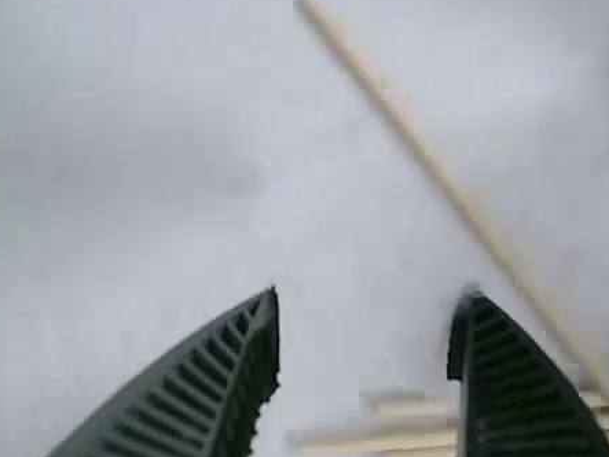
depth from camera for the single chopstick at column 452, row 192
I'd estimate 21.7 centimetres.

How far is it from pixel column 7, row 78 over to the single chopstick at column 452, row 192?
They're about 16.4 centimetres apart.

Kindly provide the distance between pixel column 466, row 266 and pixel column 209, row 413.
approx 14.0 centimetres

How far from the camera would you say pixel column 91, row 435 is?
The camera is 9.0 centimetres from pixel column 91, row 435.

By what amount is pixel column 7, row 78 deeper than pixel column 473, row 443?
The gap is 13.5 centimetres.

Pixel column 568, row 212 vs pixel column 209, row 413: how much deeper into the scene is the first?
Close to 11.8 centimetres.

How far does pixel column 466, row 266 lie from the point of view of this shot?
About 21.6 centimetres.

